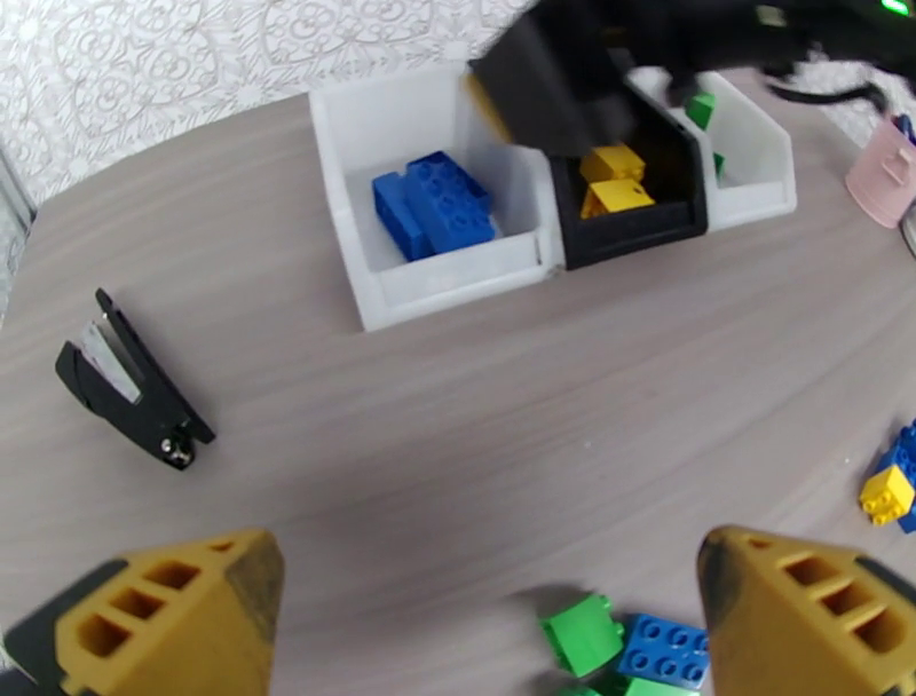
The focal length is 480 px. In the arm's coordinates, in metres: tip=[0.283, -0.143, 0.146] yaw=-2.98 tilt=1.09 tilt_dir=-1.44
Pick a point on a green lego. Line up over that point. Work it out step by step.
Green lego: pixel (583, 634)
Going straight down, the gripper lands at: (465, 600)
Gap right in the image ≈ 0.051 m
Gap up in the image ≈ -0.019 m
Image right, in the arm's axes = (cos(yaw), sin(yaw)) = (cos(-2.98), sin(-2.98)) = (-0.987, -0.161)
Image up, in the arm's axes = (-sin(yaw), cos(yaw)) = (0.161, -0.987)
Move = gap right * image right + gap up * image up = 0.051 * (-0.987, -0.161) + (-0.019) * (0.161, -0.987) = (-0.053, 0.011) m
New position = tip + move = (0.283, -0.143) + (-0.053, 0.011) = (0.230, -0.132) m
Length of the move = sqrt((-0.053)^2 + 0.011^2) = 0.054 m
Lined up before moving (within 0.02 m)? 0.054 >= 0.02, so no
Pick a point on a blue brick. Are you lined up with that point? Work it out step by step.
Blue brick: pixel (395, 215)
Going straight down, the gripper lands at: (465, 600)
Gap right in the image ≈ -0.048 m
Gap up in the image ≈ 0.216 m
Image right, in the arm's axes = (cos(yaw), sin(yaw)) = (cos(-2.98), sin(-2.98)) = (-0.987, -0.161)
Image up, in the arm's axes = (-sin(yaw), cos(yaw)) = (0.161, -0.987)
Move = gap right * image right + gap up * image up = -0.048 * (-0.987, -0.161) + 0.216 * (0.161, -0.987) = (0.082, -0.205) m
New position = tip + move = (0.283, -0.143) + (0.082, -0.205) = (0.365, -0.348) m
Length of the move = sqrt(0.082^2 + (-0.205)^2) = 0.221 m
Lined up (within 0.02 m)? 0.221 >= 0.02, so no
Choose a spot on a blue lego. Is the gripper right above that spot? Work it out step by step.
Blue lego: pixel (450, 204)
Going straight down, the gripper lands at: (465, 600)
Gap right in the image ≈ -0.014 m
Gap up in the image ≈ 0.222 m
Image right, in the arm's axes = (cos(yaw), sin(yaw)) = (cos(-2.98), sin(-2.98)) = (-0.987, -0.161)
Image up, in the arm's axes = (-sin(yaw), cos(yaw)) = (0.161, -0.987)
Move = gap right * image right + gap up * image up = -0.014 * (-0.987, -0.161) + 0.222 * (0.161, -0.987) = (0.050, -0.217) m
New position = tip + move = (0.283, -0.143) + (0.050, -0.217) = (0.333, -0.360) m
Length of the move = sqrt(0.050^2 + (-0.217)^2) = 0.223 m
Lined up (within 0.02 m)? 0.223 >= 0.02, so no
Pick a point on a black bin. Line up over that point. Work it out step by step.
Black bin: pixel (593, 240)
Going straight down, the gripper lands at: (465, 600)
Gap right in the image ≈ 0.072 m
Gap up in the image ≈ 0.195 m
Image right, in the arm's axes = (cos(yaw), sin(yaw)) = (cos(-2.98), sin(-2.98)) = (-0.987, -0.161)
Image up, in the arm's axes = (-sin(yaw), cos(yaw)) = (0.161, -0.987)
Move = gap right * image right + gap up * image up = 0.072 * (-0.987, -0.161) + 0.195 * (0.161, -0.987) = (-0.040, -0.204) m
New position = tip + move = (0.283, -0.143) + (-0.040, -0.204) = (0.243, -0.347) m
Length of the move = sqrt((-0.040)^2 + (-0.204)^2) = 0.208 m
Lined up before moving (within 0.02 m)? 0.208 >= 0.02, so no
